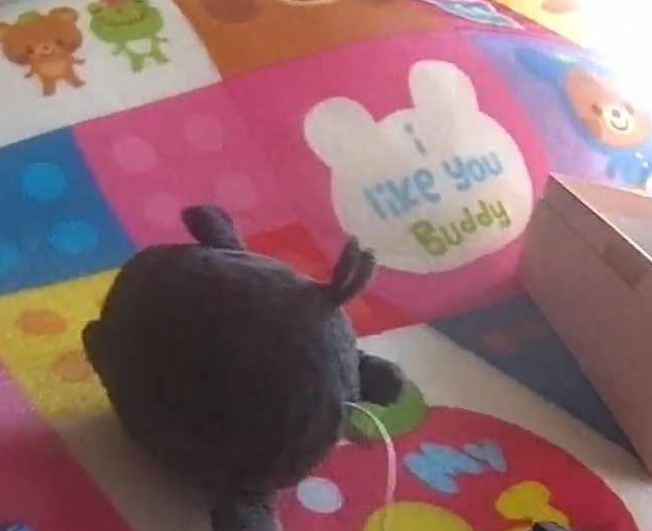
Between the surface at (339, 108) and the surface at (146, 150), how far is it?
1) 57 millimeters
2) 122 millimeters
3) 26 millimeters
2) 122 millimeters
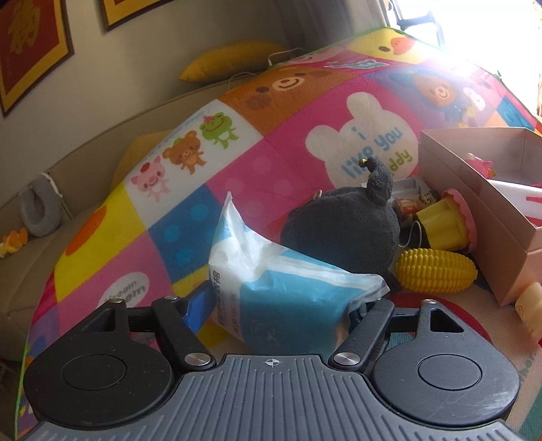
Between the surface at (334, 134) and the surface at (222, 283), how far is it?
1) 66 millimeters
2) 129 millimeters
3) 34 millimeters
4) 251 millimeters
4) 251 millimeters
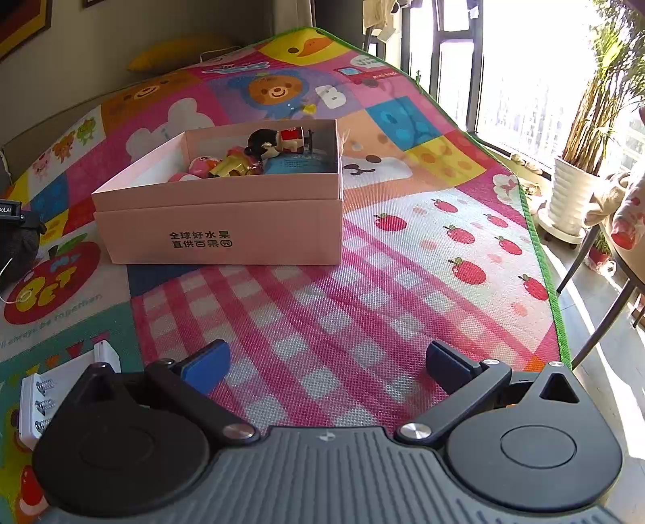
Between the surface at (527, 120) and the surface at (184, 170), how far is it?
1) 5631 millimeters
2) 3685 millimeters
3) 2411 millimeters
3) 2411 millimeters
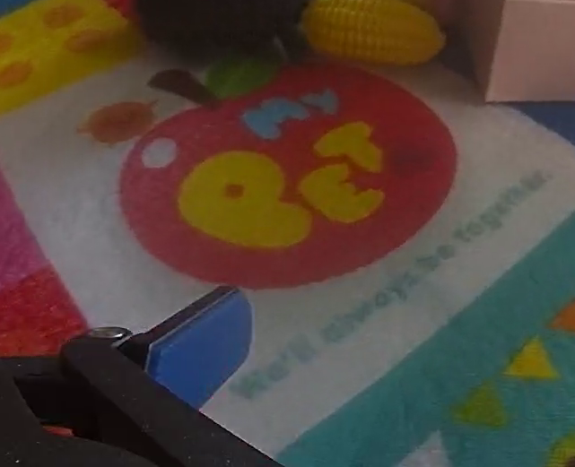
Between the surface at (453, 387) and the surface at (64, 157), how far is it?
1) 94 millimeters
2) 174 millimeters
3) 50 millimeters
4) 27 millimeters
2) 174 millimeters
